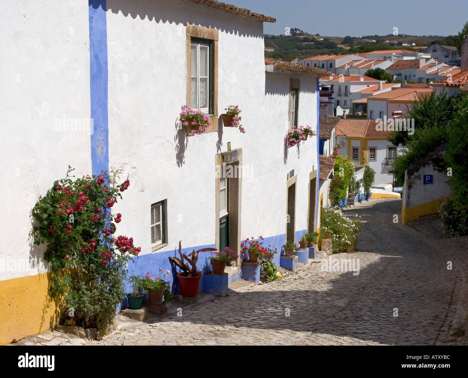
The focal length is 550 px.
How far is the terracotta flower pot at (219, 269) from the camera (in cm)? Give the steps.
Opposite edges: (211, 264), (226, 264)
Real size ~ 26.7 cm
Apparent size = 226 - 211 = 15 px
Distance = focal length * real size / apparent size = 550 * 26.7 / 15 = 979.0 cm
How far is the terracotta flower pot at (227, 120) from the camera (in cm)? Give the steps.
Opposite edges: (227, 113), (227, 126)
Real size ~ 23.9 cm
Apparent size = 126 - 113 = 13 px
Distance = focal length * real size / apparent size = 550 * 23.9 / 13 = 1011.2 cm
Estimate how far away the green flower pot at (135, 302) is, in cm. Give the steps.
Opposite edges: (126, 296), (143, 296)
Real size ~ 23.0 cm
Apparent size = 143 - 126 = 17 px
Distance = focal length * real size / apparent size = 550 * 23.0 / 17 = 744.1 cm
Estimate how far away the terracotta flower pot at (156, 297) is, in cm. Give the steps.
Opposite edges: (155, 290), (155, 306)
Real size ~ 22.9 cm
Apparent size = 306 - 290 = 16 px
Distance = focal length * real size / apparent size = 550 * 22.9 / 16 = 787.2 cm
